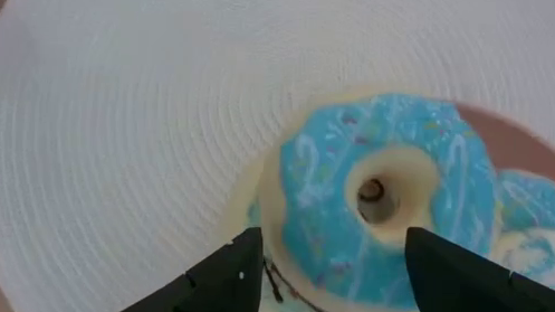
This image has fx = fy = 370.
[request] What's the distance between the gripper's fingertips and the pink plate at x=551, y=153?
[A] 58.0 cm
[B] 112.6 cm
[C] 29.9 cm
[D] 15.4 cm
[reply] [D] 15.4 cm
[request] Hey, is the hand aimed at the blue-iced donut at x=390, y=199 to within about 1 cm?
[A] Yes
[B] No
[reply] [B] No
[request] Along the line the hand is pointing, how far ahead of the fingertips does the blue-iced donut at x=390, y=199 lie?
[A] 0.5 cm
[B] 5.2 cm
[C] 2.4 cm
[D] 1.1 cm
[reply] [C] 2.4 cm
